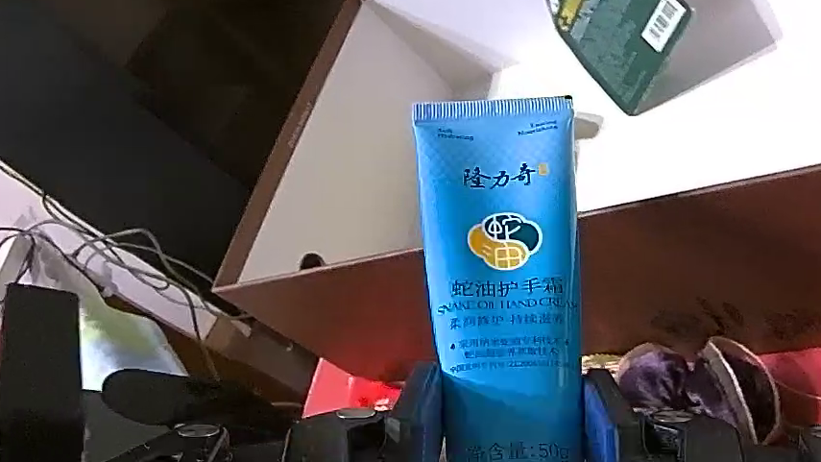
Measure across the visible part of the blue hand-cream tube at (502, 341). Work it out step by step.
True size ≈ 2.4 cm
Edges: (434, 344), (580, 338)
Size in pixels = √((580 − 434)² + (344 − 338)²) = 146 px
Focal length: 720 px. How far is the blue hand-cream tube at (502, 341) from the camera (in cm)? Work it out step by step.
Distance from the camera = focal length × true size / size in pixels = 720 × 2.4 / 146 = 11.8 cm
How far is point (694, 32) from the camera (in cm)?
42.5
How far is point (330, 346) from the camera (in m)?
0.389
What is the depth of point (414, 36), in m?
0.517
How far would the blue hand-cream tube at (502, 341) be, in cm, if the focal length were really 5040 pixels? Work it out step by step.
Distance from the camera = focal length × true size / size in pixels = 5040 × 2.4 / 146 = 82.8 cm
